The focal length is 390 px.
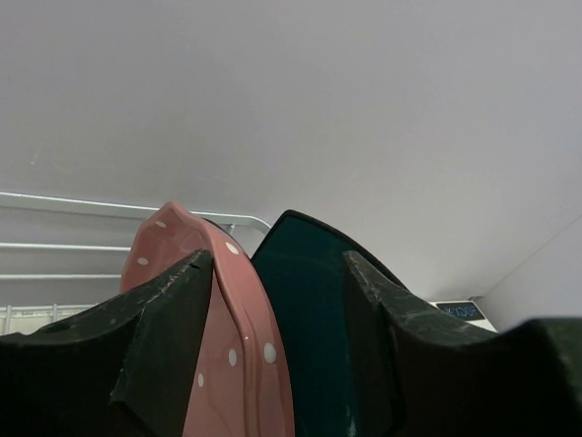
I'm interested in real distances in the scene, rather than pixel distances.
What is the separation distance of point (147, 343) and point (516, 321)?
69.9 cm

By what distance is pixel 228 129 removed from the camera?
26.4 centimetres

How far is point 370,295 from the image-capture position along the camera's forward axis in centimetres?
9.7

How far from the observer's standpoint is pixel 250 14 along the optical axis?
211mm

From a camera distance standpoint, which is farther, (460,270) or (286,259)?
(460,270)

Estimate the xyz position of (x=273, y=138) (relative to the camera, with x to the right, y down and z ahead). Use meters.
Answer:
(-0.013, -0.058, 0.283)

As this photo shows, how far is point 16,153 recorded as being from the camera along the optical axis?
0.718 ft

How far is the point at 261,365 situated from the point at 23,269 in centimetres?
22.7

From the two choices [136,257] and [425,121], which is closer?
[136,257]

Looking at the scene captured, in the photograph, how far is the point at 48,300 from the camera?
0.29 m

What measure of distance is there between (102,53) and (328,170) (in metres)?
0.19

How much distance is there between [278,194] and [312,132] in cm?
6.3

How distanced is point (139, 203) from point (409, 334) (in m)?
0.25

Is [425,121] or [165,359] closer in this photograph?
[165,359]

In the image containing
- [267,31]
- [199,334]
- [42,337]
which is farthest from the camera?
[267,31]

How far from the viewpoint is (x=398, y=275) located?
1.639 feet

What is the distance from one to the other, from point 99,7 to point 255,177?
15.4cm

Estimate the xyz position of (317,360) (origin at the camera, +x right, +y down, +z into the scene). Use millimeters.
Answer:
(15, 79, 216)

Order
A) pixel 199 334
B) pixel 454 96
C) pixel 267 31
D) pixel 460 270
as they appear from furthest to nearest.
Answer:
pixel 460 270 > pixel 454 96 > pixel 267 31 > pixel 199 334

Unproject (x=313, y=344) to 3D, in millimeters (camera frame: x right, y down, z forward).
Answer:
(13, 72, 222)

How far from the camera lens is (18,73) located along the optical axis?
19.1 centimetres

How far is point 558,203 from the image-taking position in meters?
0.52

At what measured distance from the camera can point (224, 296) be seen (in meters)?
0.14
